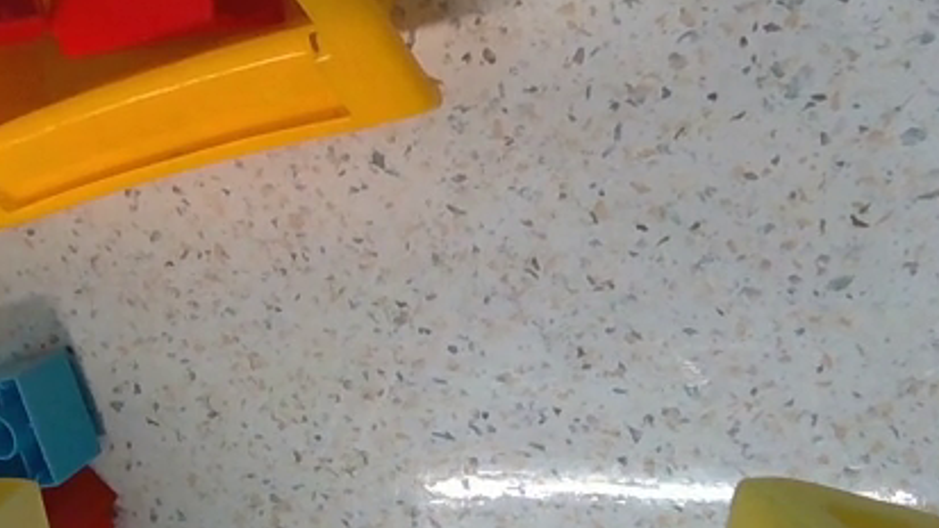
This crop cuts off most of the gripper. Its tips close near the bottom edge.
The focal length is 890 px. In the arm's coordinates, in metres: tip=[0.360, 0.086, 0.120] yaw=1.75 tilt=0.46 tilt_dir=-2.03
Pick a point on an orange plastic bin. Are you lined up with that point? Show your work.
Orange plastic bin: pixel (323, 103)
Going straight down, the gripper lands at: (568, 258)
Gap right in the image ≈ -0.040 m
Gap up in the image ≈ 0.036 m
Image right, in the arm's axes = (cos(yaw), sin(yaw)) = (cos(1.75), sin(1.75)) = (-0.178, 0.984)
Image up, in the arm's axes = (-sin(yaw), cos(yaw)) = (-0.984, -0.178)
Move = gap right × image right + gap up × image up = -0.040 × (-0.178, 0.984) + 0.036 × (-0.984, -0.178) = (-0.028, -0.046) m
New position = tip + move = (0.360, 0.086) + (-0.028, -0.046) = (0.332, 0.040) m
Distance to move = √((-0.028)² + (-0.046)²) = 0.054 m
Lined up (within 0.02 m)? 0.054 ≥ 0.02, so no
